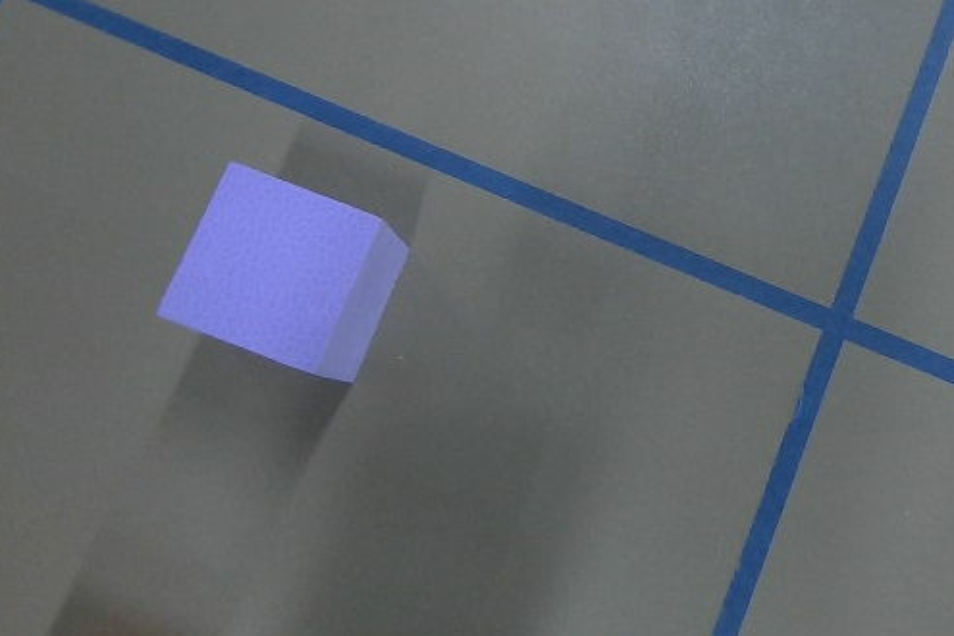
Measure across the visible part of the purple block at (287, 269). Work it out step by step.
True size ~ 6.0 cm
Edge pixels: (256, 351), (317, 193)
Size in the image = sqrt((317 - 256)**2 + (351 - 193)**2) = 169 px
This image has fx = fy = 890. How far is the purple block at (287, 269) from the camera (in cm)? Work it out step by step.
Distance from the camera = focal length * true size / size in the image = 890 * 6.0 / 169 = 31.6 cm
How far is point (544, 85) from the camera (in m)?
0.400
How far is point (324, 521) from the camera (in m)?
0.359
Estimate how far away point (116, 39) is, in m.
0.395
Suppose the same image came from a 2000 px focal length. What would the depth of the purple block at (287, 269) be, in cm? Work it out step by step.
Distance from the camera = focal length * true size / size in the image = 2000 * 6.0 / 169 = 71.0 cm
